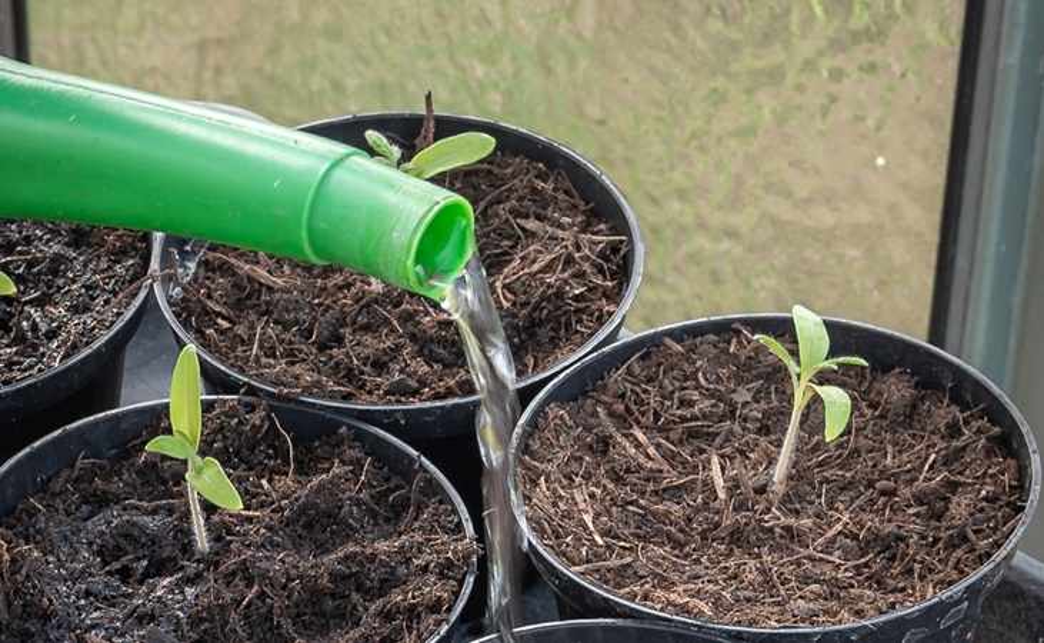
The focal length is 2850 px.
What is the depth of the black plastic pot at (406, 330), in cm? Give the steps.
Opposite edges: (164, 238), (530, 401)
True size ≈ 10.4 cm
Size in pixels = √((530 - 164)² + (401 - 238)²) = 401 px
Distance = focal length · true size / size in pixels = 2850 · 10.4 / 401 = 73.9 cm
